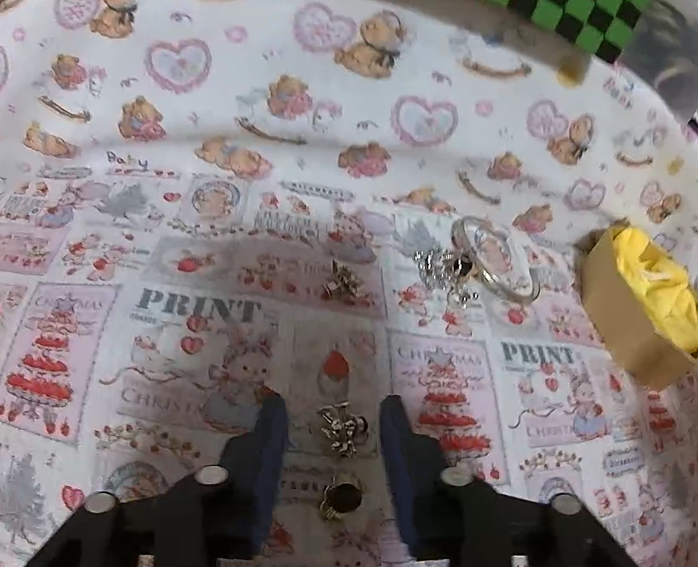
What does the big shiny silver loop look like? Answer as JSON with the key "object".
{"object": "bracelet"}
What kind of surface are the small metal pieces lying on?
a cloth printed with pictures and words
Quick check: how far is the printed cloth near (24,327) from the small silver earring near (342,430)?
It comes to 15.0cm.
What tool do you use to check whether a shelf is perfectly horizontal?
a spirit level
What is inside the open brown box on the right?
crumpled yellow material
